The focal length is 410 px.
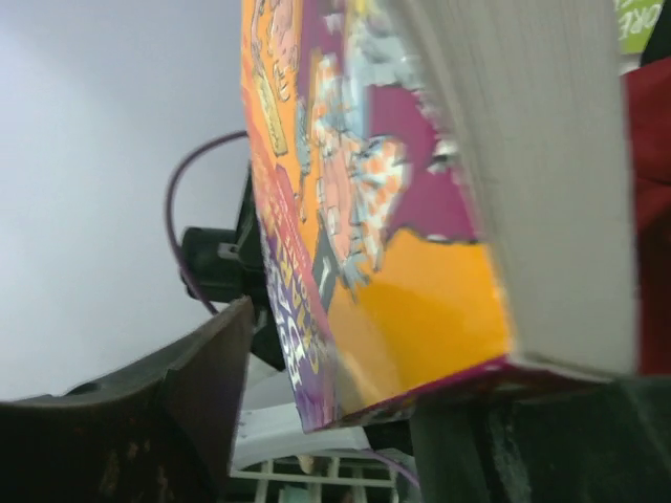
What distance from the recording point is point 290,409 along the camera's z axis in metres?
0.523

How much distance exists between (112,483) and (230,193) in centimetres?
70.5

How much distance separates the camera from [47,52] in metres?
0.681

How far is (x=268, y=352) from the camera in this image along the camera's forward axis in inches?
16.34

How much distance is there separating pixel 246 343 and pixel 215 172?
64.2 cm

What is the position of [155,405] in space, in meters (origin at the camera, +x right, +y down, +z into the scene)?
(-0.033, 0.027, 0.073)

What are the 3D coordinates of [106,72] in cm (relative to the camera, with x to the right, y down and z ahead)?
(-39.5, -30.9, 68.9)

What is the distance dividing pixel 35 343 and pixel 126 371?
0.920 meters

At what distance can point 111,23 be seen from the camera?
67.1 cm

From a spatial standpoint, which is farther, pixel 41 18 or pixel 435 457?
pixel 41 18

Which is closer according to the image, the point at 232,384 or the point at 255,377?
the point at 232,384

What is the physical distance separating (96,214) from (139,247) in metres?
0.096

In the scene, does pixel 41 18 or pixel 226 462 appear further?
pixel 41 18

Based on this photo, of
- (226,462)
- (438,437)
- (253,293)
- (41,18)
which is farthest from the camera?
(41,18)

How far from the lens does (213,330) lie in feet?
0.361

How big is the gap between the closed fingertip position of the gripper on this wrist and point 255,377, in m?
0.325

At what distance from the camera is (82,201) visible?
29.11 inches

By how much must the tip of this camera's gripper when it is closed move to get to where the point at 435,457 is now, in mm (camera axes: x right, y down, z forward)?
(27, 25, -59)

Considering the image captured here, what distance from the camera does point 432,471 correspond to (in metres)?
0.093

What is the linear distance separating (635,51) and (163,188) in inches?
27.29

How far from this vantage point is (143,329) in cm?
79.7

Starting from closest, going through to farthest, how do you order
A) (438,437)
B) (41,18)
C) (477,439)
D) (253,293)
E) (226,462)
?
(477,439)
(438,437)
(226,462)
(253,293)
(41,18)

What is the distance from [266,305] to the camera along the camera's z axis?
1.307ft

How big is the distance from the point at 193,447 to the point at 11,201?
87.0cm

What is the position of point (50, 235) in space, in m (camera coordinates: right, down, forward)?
(-0.534, -0.036, 0.753)

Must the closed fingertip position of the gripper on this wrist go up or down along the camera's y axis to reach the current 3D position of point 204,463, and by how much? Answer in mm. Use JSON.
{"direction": "down", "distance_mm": 30}

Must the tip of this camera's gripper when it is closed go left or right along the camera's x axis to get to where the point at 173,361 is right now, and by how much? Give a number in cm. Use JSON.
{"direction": "left", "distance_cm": 3.0}
